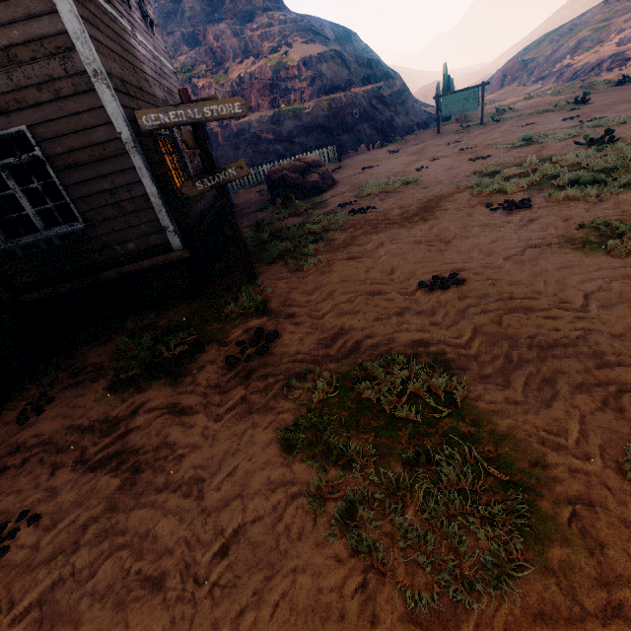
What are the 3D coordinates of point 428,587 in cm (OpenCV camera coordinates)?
(66, 159, 185)

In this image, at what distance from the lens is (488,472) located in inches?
91.3

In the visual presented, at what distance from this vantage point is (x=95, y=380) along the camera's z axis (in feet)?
15.3

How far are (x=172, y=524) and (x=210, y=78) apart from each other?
33366 millimetres

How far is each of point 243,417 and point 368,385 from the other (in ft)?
4.47

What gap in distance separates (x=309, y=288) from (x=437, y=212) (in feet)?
13.3

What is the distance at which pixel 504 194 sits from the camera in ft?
24.6

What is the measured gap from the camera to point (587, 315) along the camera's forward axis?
3.44m

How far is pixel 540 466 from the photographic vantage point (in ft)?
7.43

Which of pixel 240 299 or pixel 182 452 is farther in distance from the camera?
pixel 240 299

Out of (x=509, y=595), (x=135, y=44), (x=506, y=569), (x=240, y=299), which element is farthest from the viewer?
(x=135, y=44)

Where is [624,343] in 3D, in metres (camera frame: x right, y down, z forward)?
(2.97, 0.27, 3.03)

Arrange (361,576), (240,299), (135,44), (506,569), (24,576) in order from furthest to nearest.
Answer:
(135,44) → (240,299) → (24,576) → (361,576) → (506,569)

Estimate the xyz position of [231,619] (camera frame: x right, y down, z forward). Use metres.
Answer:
(-0.51, 1.86, 1.92)

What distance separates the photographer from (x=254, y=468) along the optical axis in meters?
2.79

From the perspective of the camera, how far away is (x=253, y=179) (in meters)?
18.6

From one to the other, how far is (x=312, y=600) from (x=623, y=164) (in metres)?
9.82

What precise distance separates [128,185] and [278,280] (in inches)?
116

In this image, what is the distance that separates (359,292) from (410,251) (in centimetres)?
162

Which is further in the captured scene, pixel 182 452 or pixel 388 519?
pixel 182 452

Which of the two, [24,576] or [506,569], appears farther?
[24,576]

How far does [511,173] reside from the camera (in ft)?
28.7

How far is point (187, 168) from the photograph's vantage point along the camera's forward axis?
8.12 metres
